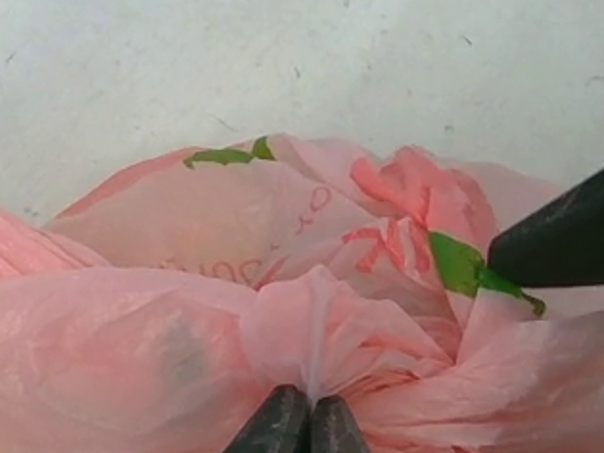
When pixel 252,363 and pixel 208,229 are compared by distance to the camera, the closer is pixel 252,363.
When pixel 31,404 and pixel 495,306 are compared by distance to the camera, the closer is pixel 31,404.
distance from pixel 495,306 to pixel 31,404 is roughly nine centimetres
Along the camera's viewing axis, pixel 332,390 is fifteen centimetres out.
Relative to the camera, pixel 12,223 sits at a depth of seventeen centimetres.
Judging by eye, pixel 532,446 is sixteen centimetres from the camera.
Taking depth into account, pixel 12,223 and pixel 332,390 are seven centimetres apart.
Pixel 208,229 and pixel 252,363 sit about seven centimetres from each other.
